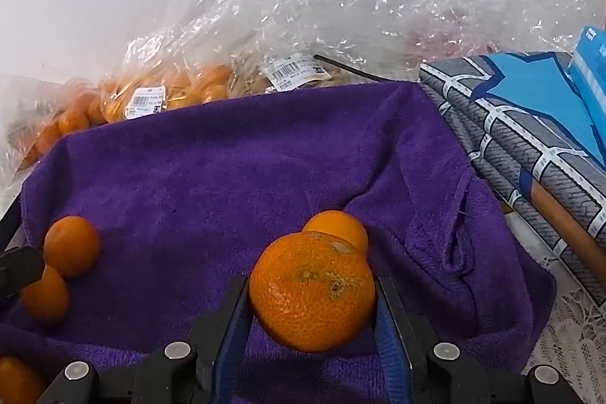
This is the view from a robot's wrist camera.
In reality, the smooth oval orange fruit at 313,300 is 3.9cm wide.
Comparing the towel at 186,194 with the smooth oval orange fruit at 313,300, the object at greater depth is the towel.
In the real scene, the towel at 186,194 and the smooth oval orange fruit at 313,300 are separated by 16.1cm, point to point.
